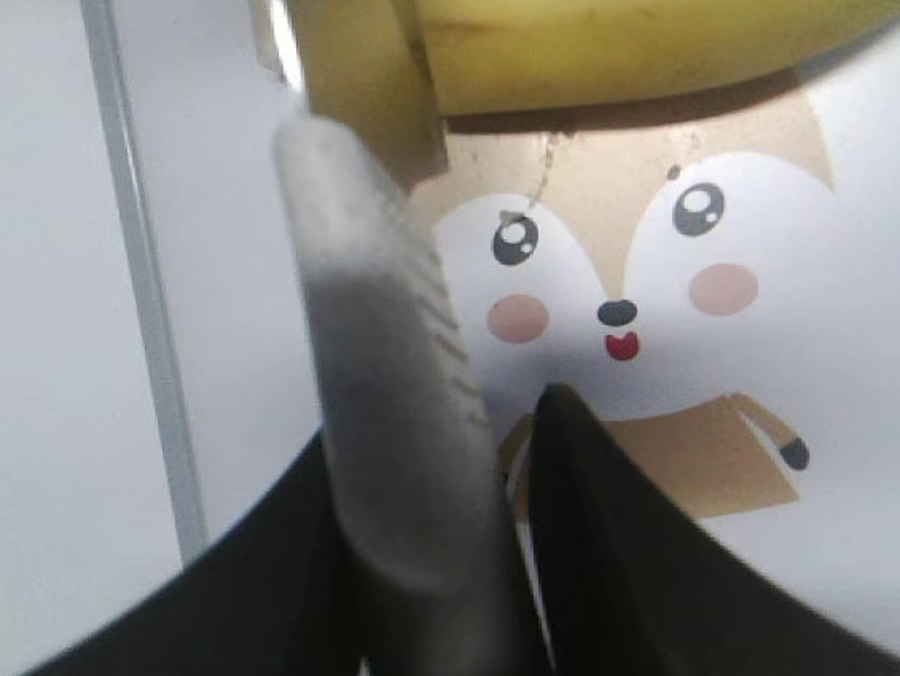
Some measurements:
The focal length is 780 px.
the banana at (x=534, y=24) horizontal side vs hand:
Right.
axial distance tip to the banana at (x=534, y=24):
42 millimetres.
